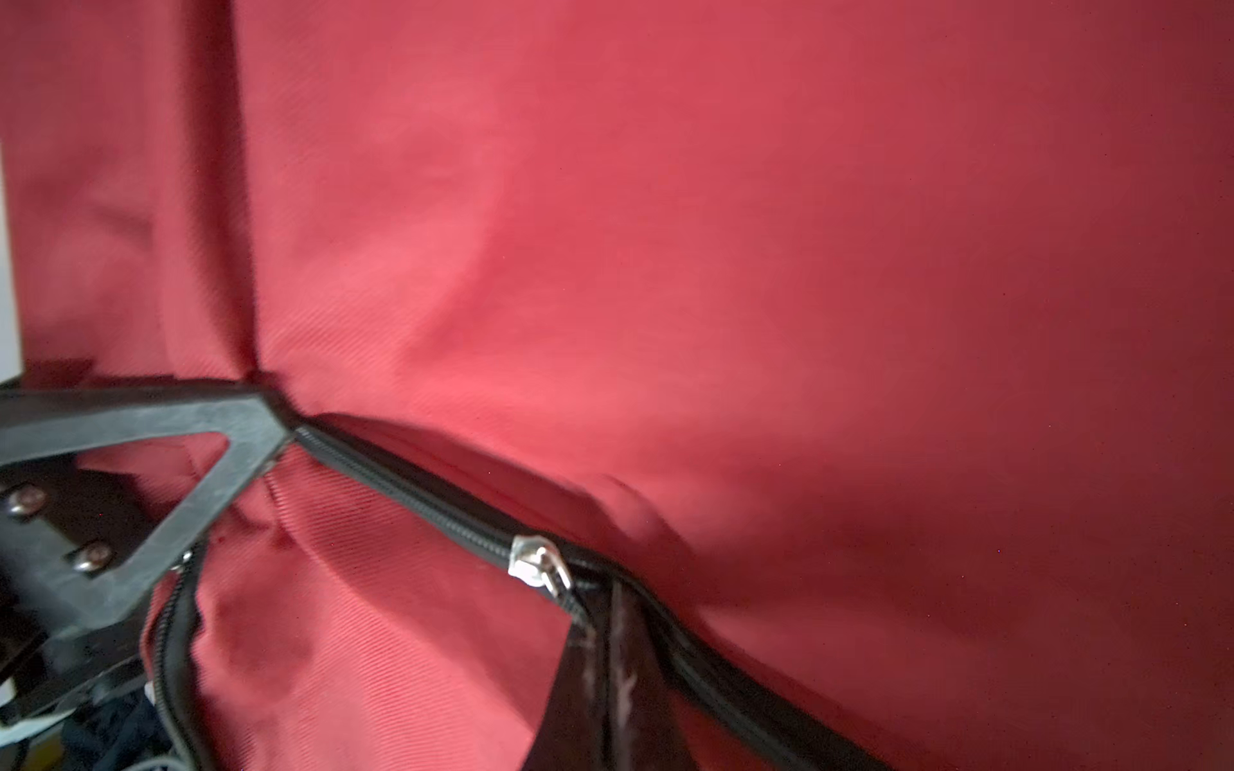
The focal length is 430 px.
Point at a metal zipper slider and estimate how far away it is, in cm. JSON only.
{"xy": [537, 566], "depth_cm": 9.8}
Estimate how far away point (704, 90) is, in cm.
7.6
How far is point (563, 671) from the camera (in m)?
0.073
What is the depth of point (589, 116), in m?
0.081
